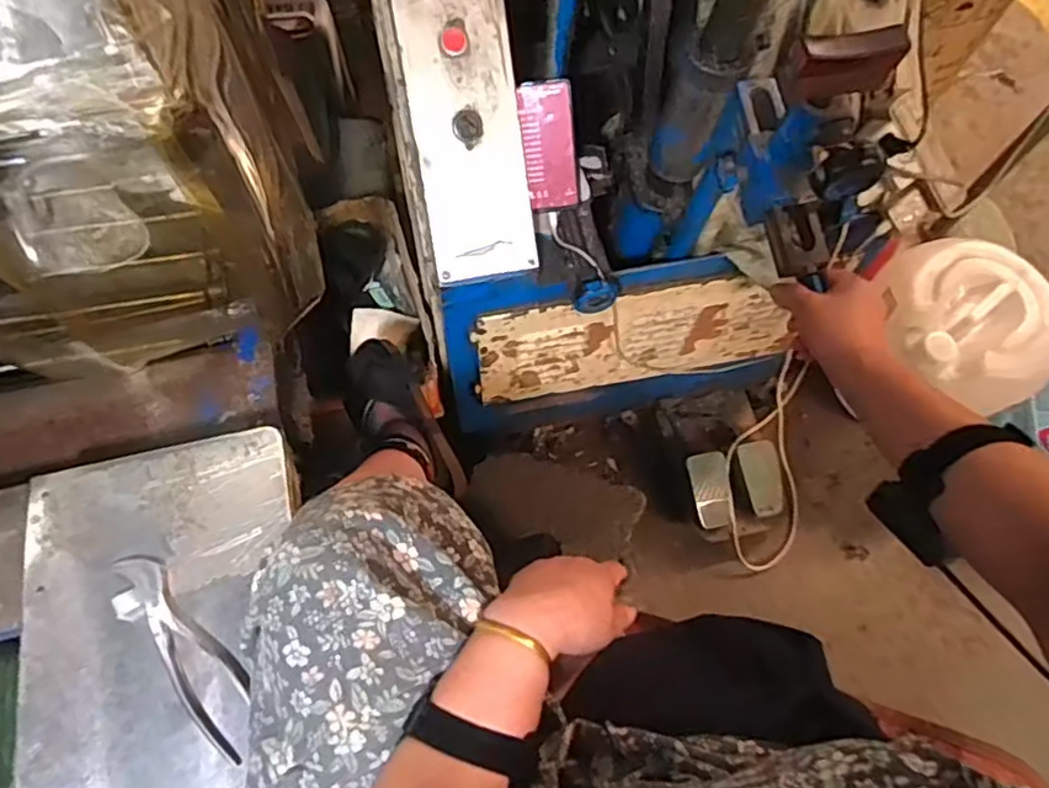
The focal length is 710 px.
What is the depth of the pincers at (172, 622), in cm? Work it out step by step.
Edges: (116, 594), (241, 764)
Actual size ≈ 17.1 cm
Apparent size = √((241 - 116)² + (764 - 594)²) = 211 px
Depth = focal length · actual size / apparent size = 710 · 17.1 / 211 = 57.5 cm
